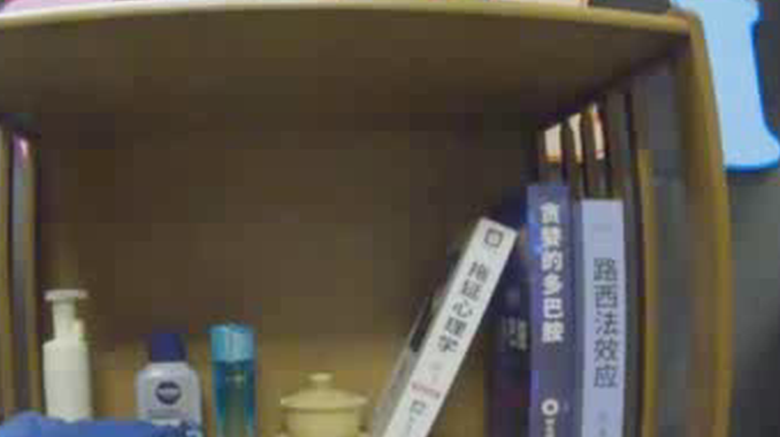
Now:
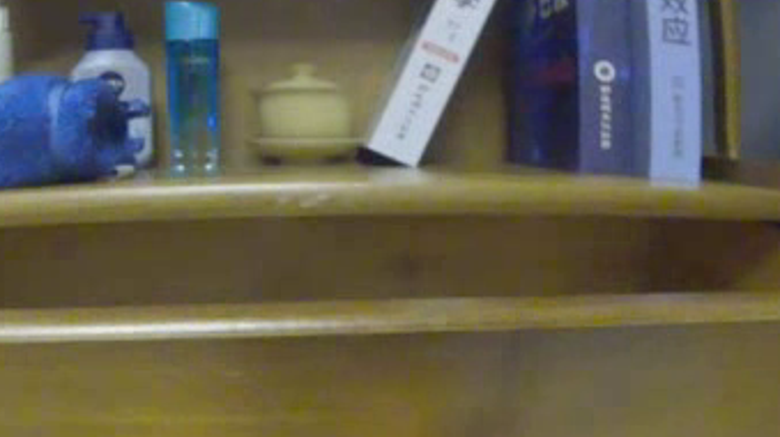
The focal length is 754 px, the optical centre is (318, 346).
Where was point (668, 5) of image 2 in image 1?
[602, 355]
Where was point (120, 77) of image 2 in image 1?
[176, 386]
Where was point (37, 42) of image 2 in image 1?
[105, 339]
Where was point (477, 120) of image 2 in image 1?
[462, 399]
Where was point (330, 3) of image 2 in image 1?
[342, 299]
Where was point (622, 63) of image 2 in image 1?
[563, 400]
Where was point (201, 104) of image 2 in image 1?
[241, 408]
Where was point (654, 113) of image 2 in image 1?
out of view
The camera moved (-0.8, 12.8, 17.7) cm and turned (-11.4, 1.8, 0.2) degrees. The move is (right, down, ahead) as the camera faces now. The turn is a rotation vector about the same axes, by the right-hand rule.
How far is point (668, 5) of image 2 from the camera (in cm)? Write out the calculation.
In image 1: (602, 355)
Lens distortion: too large to triangulate
Estimated depth ≈ 37.0 cm
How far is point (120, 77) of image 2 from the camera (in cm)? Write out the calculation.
In image 1: (176, 386)
Lens distortion: too large to triangulate
Estimated depth ≈ 51.7 cm
